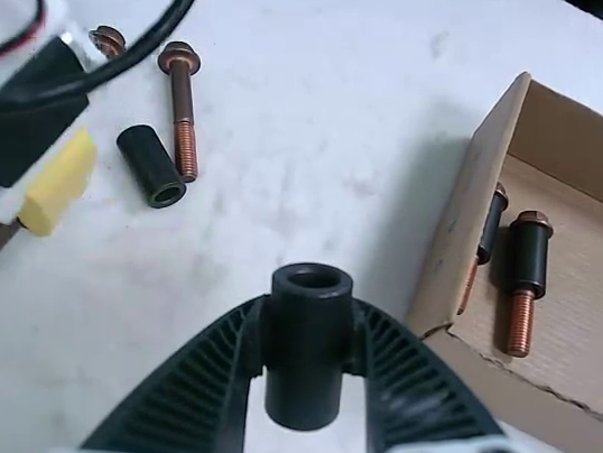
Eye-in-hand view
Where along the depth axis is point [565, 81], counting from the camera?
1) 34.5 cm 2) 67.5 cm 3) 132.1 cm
1
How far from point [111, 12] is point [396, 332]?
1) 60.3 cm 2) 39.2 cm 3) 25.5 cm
3
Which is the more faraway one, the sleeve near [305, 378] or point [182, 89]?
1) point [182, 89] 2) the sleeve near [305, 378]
1
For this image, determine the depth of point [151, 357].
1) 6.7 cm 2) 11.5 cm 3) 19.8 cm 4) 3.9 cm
3
